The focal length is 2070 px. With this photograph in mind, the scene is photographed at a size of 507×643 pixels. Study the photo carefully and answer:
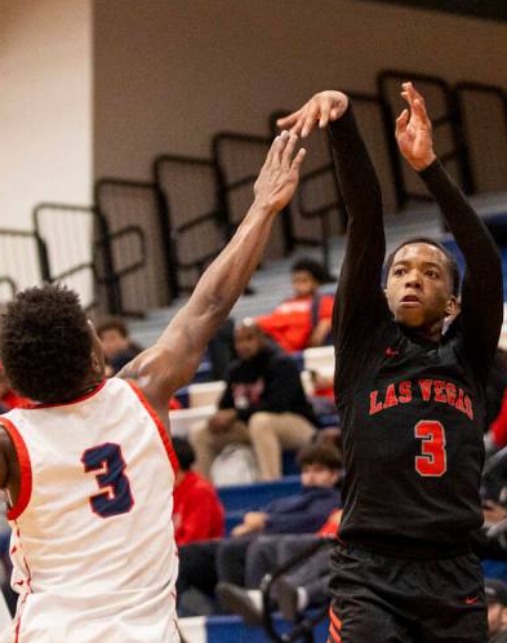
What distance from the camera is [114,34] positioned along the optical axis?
1859cm

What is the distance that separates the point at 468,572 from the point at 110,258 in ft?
43.1

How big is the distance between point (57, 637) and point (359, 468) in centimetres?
104

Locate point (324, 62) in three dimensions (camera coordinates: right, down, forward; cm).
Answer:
(68, -248, 1987)

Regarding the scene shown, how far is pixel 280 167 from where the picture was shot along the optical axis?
5258 mm

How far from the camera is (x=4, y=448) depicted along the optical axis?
15.4 ft

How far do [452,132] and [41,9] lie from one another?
4197 millimetres

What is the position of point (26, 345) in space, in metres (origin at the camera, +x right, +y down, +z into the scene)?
(-0.52, 0.05, 4.70)

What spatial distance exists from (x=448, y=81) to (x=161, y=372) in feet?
52.2

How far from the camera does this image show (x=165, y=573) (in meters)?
4.72

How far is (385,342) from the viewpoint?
5389 millimetres

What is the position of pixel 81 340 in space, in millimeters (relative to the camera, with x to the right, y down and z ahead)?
(-395, 43, 4746)

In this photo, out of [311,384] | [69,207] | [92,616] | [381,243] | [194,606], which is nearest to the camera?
[92,616]

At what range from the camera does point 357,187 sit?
542cm

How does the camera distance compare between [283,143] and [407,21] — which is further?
[407,21]

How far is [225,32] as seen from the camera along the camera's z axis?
762 inches

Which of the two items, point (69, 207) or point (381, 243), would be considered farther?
point (69, 207)

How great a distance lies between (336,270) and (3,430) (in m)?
13.9

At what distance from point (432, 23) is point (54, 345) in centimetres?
1629

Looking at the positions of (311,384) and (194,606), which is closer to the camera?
(194,606)

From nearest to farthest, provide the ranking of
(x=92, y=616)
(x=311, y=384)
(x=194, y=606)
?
(x=92, y=616) < (x=194, y=606) < (x=311, y=384)

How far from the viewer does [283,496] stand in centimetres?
1265

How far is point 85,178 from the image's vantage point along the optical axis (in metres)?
18.4
